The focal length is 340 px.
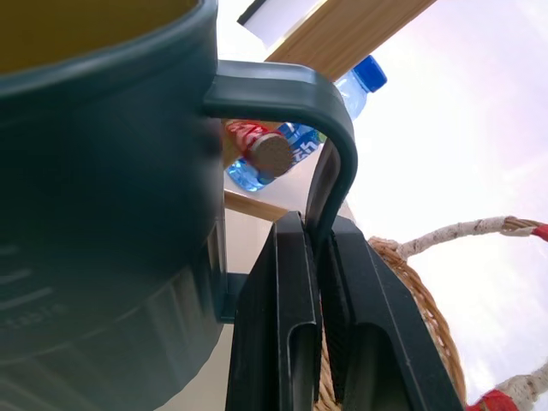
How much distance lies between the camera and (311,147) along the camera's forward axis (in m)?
0.344

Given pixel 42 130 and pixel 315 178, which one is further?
pixel 315 178

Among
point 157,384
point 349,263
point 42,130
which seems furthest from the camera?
point 157,384

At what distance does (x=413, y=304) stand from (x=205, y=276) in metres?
0.048

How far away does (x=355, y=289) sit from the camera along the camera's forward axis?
2.51 inches

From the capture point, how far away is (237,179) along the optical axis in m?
0.364

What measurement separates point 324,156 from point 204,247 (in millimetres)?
34

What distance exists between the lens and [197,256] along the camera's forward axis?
0.251 feet

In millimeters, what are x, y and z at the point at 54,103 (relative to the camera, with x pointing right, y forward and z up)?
(-30, 46, 14)

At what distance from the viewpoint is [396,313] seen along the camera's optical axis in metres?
0.061

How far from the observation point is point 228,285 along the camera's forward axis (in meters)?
0.110

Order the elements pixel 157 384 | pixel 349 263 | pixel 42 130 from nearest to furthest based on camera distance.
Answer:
pixel 42 130 → pixel 349 263 → pixel 157 384

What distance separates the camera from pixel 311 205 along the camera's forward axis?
79mm

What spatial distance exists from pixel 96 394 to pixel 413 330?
0.270 feet

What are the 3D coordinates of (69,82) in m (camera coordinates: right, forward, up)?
(-0.027, 0.046, 0.017)

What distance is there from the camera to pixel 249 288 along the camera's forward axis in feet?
0.224

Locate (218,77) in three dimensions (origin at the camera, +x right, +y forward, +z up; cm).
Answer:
(-1.0, 6.2, 2.3)

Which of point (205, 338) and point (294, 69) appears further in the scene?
point (205, 338)

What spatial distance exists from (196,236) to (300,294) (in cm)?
2.6

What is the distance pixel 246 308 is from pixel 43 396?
0.201 ft

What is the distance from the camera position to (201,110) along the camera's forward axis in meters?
0.061

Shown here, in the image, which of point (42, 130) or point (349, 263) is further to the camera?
point (349, 263)
